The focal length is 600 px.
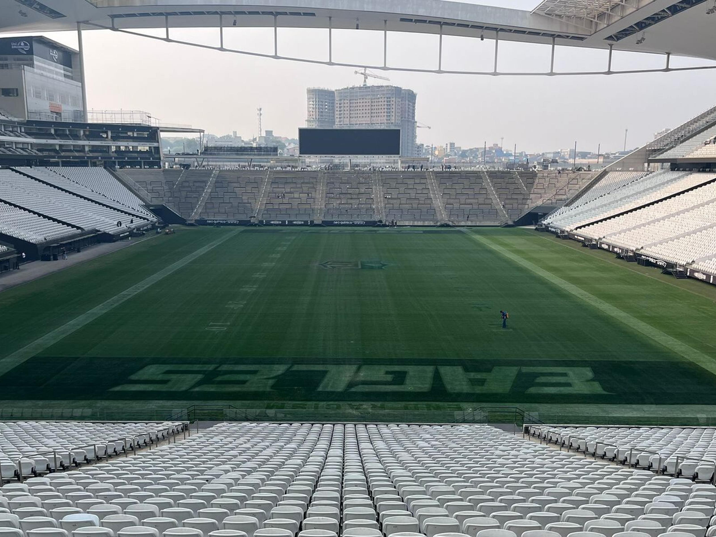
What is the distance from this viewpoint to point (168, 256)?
5214cm

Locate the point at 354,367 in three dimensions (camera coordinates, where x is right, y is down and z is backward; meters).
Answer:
(-0.17, 4.15, -25.12)

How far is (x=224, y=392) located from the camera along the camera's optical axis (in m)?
22.3

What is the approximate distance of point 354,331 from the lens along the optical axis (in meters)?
30.1

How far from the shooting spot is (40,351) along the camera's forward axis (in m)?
26.2

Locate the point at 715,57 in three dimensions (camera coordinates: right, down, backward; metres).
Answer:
(35.03, -20.65, -60.05)

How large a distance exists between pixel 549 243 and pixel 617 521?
2287 inches

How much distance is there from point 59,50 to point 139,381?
236 ft

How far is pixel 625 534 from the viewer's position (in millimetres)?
5999

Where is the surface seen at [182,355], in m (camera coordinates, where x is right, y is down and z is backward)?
(-7.76, 3.84, -26.25)

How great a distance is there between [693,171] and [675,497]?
6725cm

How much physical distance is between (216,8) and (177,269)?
25673 millimetres

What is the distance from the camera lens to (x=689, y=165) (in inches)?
2698

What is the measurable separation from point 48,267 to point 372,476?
43800 mm

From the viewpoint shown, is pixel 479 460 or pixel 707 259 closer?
pixel 479 460

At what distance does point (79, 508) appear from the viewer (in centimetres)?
727

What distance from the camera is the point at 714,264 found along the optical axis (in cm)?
4163

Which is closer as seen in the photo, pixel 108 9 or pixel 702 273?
pixel 702 273

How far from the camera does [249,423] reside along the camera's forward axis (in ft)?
62.6

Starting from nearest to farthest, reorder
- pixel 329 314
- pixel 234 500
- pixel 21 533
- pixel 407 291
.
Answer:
pixel 21 533 → pixel 234 500 → pixel 329 314 → pixel 407 291

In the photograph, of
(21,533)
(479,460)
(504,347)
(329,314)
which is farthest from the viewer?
(329,314)

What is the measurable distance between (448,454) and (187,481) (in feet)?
21.7

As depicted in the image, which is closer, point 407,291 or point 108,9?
point 407,291
